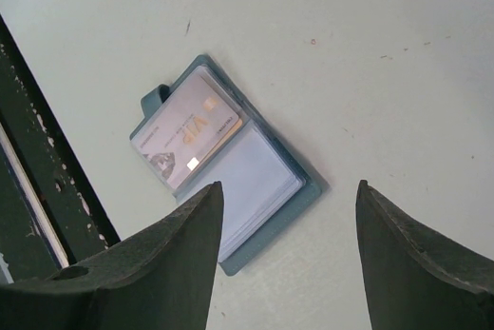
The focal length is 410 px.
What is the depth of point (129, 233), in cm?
37.5
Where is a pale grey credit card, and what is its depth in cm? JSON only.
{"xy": [195, 122], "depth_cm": 33.9}
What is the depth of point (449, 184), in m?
0.289
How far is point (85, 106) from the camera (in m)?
0.395
